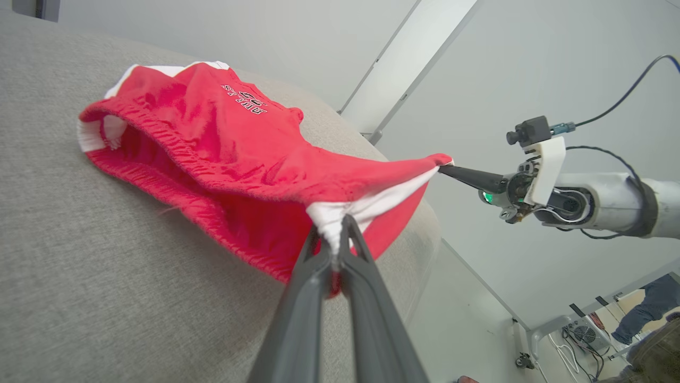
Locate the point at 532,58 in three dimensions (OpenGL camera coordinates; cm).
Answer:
(68.4, 52.1, -90.7)

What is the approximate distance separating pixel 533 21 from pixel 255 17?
3.119ft

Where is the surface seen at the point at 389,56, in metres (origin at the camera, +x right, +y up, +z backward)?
(0.208, 0.641, -1.121)

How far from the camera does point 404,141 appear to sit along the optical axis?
1.28 metres

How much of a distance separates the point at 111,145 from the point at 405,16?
120.7cm

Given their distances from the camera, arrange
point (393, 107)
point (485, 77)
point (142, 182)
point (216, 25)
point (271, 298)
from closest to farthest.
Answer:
point (142, 182)
point (271, 298)
point (216, 25)
point (485, 77)
point (393, 107)

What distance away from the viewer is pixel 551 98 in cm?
90.8

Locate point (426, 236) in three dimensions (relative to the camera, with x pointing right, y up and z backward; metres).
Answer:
(0.155, -0.060, -0.476)

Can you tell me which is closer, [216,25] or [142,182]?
[142,182]

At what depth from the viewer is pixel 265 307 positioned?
0.18 metres

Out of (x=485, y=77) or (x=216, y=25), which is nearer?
(x=216, y=25)

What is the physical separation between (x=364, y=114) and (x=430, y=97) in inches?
12.13

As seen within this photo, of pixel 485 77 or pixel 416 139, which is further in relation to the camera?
pixel 416 139

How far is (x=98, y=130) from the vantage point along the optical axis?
169mm

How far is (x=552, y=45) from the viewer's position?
0.87 m

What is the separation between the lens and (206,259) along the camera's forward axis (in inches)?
6.98

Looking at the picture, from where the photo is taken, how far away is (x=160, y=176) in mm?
167

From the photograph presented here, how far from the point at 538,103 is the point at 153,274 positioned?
47.84 inches

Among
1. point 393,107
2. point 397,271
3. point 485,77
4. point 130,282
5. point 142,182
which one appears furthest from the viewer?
point 393,107

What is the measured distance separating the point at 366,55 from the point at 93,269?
1.17 m

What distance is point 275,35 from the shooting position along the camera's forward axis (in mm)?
759

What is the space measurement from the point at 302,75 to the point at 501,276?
116.8cm

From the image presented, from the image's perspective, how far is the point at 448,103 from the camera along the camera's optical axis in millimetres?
1123
